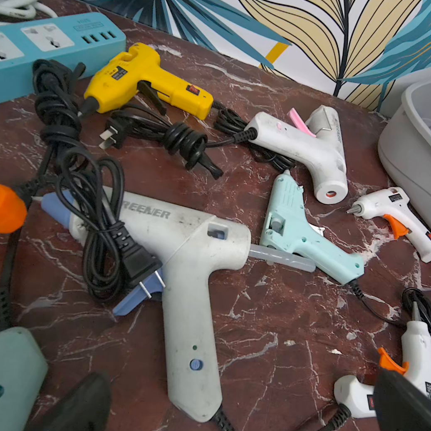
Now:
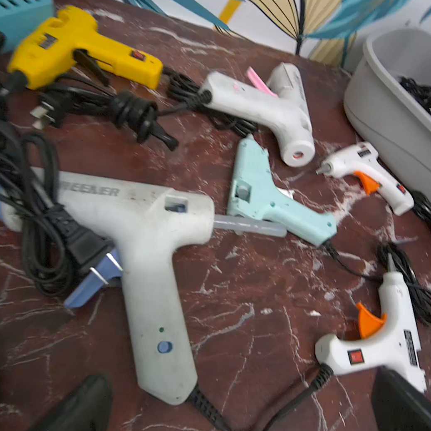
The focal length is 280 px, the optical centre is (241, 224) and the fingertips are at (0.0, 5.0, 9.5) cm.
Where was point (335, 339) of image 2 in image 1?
[356, 381]
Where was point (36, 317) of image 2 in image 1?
[85, 319]
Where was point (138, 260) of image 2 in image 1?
[179, 279]
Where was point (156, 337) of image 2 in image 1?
[189, 354]
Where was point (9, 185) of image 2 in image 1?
[82, 200]
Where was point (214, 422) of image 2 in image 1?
out of view
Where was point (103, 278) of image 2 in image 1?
[148, 292]
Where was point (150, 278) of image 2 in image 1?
[188, 297]
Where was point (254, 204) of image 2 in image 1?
[287, 238]
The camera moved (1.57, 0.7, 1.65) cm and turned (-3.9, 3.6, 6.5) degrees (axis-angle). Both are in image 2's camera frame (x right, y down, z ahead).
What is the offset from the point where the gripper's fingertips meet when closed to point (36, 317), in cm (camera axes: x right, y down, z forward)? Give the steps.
Same point in image 1: (85, 319)
Lens distortion: small
Corrected for the turn = (85, 319) rotated by (3.9, -3.6, -6.5) degrees = (76, 319)
Shift in x = 76 - 36 = 40 px
Pixels from centre = 76 - 241 = -165 px
Depth = (focal length * move right - pixels from centre * move ahead) / shift = (280 * 1.57 - (-165) * 1.65) / 40 = (439.6 - (-272.25)) / 40 = 711.85 / 40 = 17.8 cm
Right of the camera ~ -13.1 cm
Down from the camera ~ 5.6 cm
From the fingertips = (right, down, depth) - fingertips = (-13.1, 5.6, 17.8) - (0.0, 5.0, 9.5) = (-13.1, 0.6, 8.3) cm
Would the fingertips close on that exact spot? no
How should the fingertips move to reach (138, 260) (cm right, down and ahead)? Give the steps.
Same point in image 1: (179, 279)
Lens distortion: small
Corrected for the turn = (179, 279) rotated by (3.9, -3.6, -6.5) degrees = (167, 268)
Shift in x = 167 - 138 = 29 px
Pixels from centre = 167 - 241 = -74 px
Depth = (focal length * move right - pixels from centre * move ahead) / shift = (280 * 1.57 - (-74) * 1.65) / 29 = (439.6 - (-122.1)) / 29 = 561.7 / 29 = 19.4 cm
Right of the camera = (x - centre x) * depth / focal length = (138 - 241) * 19.4 / 280 = -7.1 cm
Down from the camera = (y - centre y) * depth / focal length = (260 - 224) * 19.4 / 280 = 2.5 cm
From the fingertips = (right, down, depth) - fingertips = (-7.1, 2.5, 19.4) - (0.0, 5.0, 9.5) = (-7.1, -2.5, 9.9) cm
Would the fingertips close on that exact spot? no
